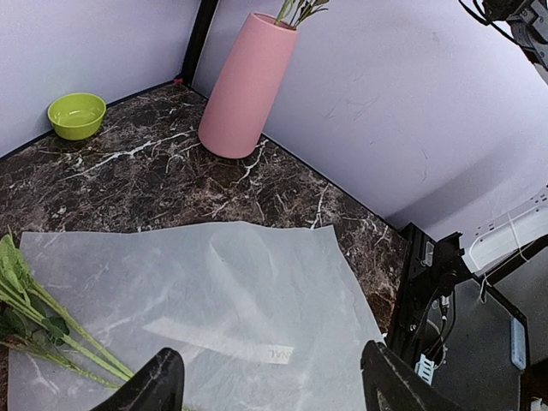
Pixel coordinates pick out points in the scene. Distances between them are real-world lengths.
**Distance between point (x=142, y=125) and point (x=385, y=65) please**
0.52 meters

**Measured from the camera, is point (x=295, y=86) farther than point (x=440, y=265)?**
Yes

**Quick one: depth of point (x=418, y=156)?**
0.60 meters

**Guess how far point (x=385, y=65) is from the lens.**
0.53 meters

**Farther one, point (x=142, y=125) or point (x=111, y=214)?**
Point (x=142, y=125)

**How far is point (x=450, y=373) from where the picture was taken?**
0.43 meters

